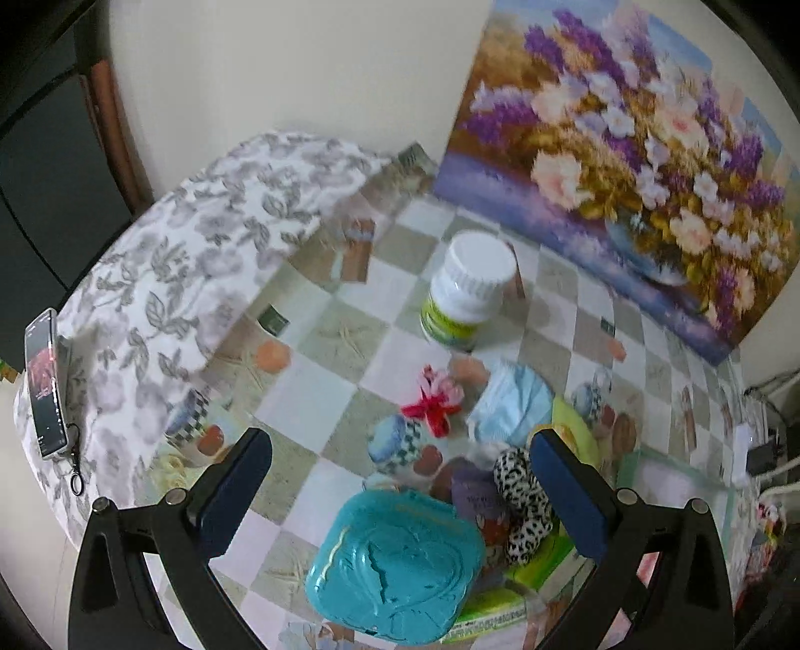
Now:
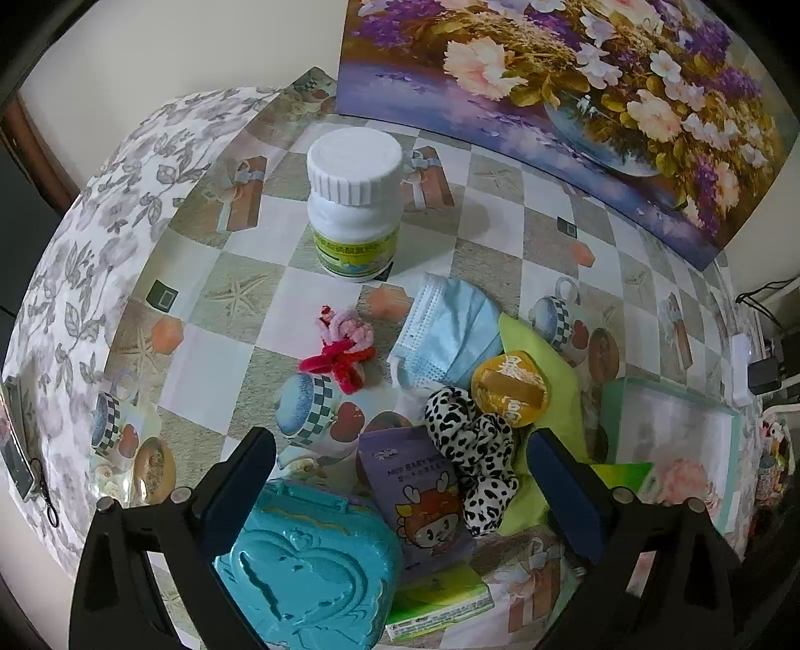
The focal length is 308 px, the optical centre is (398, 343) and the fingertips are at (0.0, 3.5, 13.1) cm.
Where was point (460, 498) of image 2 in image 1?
[508, 533]
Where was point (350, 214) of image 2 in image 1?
[471, 302]
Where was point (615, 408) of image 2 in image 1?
[628, 476]
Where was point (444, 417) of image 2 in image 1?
[509, 470]
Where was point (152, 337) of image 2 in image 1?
[258, 354]
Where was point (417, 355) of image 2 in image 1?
[489, 420]
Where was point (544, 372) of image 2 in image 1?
[578, 442]
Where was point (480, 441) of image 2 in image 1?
[532, 491]
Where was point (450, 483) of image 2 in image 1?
[505, 519]
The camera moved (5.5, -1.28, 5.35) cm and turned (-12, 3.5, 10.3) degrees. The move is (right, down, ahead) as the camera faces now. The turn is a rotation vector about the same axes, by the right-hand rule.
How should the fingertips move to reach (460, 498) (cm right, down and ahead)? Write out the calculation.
In image 1: (508, 533)
Lens distortion: too large to triangulate
Depth by eye ≈ 17.0 cm
Right of the camera ≈ 3.8 cm
Down from the camera ≈ 9.6 cm
From the fingertips = (right, down, depth) - fingertips = (3.8, 9.6, 17.0) - (0.0, 3.5, 13.1) = (3.8, 6.1, 3.9) cm
Between the fingers? no
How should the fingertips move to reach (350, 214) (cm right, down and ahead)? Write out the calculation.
In image 1: (471, 302)
Lens distortion: small
Corrected for the turn = (471, 302) rotated by (12, -3.5, -10.3) degrees = (440, 223)
Disparity in x = 440 - 350 = 90 px
Pixels from centre = 440 - 398 = 42 px
Depth = (focal length * move right - pixels from centre * move ahead) / disparity = (308 * 5.5 - 42 * 5.35) / 90 = (1694 - 224.7) / 90 = 1469.3 / 90 = 16.3 cm
Right of the camera ≈ -2.7 cm
Down from the camera ≈ -7.3 cm
From the fingertips = (right, down, depth) - fingertips = (-2.7, -7.3, 16.3) - (0.0, 3.5, 13.1) = (-2.7, -10.8, 3.2) cm
Between the fingers? no
